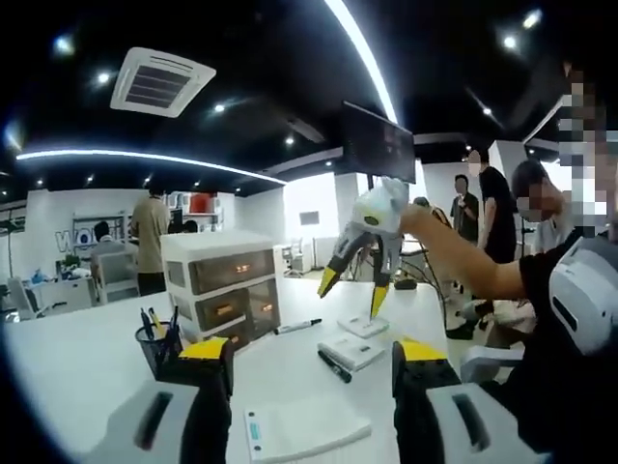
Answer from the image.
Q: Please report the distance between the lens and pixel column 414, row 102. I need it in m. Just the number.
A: 2.21
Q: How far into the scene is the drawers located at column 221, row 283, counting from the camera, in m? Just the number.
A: 0.34
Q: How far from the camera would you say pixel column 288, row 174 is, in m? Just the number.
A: 5.24
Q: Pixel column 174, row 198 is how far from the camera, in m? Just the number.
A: 4.19
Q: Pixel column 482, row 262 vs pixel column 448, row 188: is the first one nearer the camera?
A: Yes.
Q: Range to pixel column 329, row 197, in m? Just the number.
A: 5.11
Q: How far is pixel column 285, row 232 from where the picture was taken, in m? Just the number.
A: 5.55
